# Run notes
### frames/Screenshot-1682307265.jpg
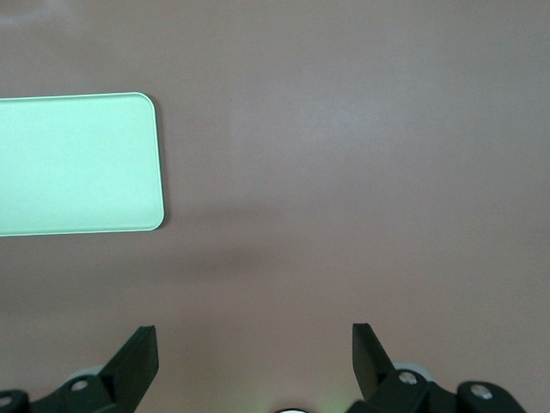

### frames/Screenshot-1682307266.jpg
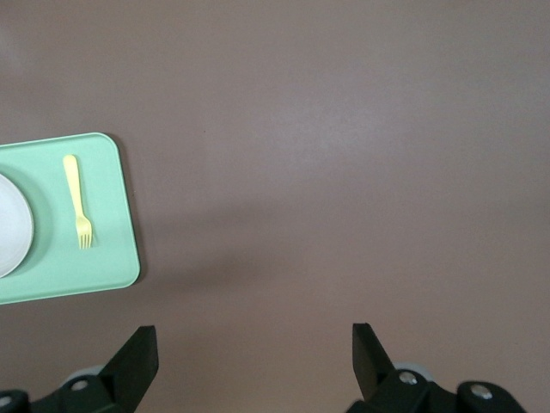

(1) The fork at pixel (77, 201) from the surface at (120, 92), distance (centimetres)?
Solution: 19.7 centimetres.
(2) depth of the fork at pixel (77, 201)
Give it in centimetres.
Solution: 55.8 centimetres.
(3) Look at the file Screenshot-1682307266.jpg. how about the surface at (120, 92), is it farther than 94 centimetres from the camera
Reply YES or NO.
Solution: NO.
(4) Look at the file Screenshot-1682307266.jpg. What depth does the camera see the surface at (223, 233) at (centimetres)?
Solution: 57.3 centimetres.
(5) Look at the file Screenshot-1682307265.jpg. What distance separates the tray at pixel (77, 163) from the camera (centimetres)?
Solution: 65.0 centimetres.
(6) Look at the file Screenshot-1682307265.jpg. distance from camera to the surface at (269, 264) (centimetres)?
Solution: 67.6 centimetres.
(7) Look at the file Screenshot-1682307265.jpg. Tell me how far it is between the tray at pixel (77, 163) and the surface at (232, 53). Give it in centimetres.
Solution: 36.9 centimetres.
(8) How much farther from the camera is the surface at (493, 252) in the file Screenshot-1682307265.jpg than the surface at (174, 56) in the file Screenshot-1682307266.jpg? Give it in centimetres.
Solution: 12.6 centimetres.
